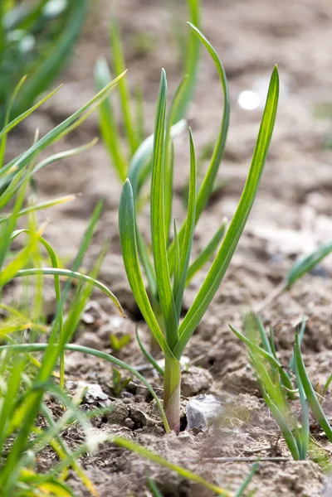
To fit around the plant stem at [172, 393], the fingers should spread 10 millimetres.
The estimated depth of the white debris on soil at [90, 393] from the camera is 642 millimetres.
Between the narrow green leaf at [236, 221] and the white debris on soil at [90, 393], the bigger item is the narrow green leaf.
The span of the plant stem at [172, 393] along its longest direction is 48 millimetres.
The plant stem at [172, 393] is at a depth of 602 millimetres.
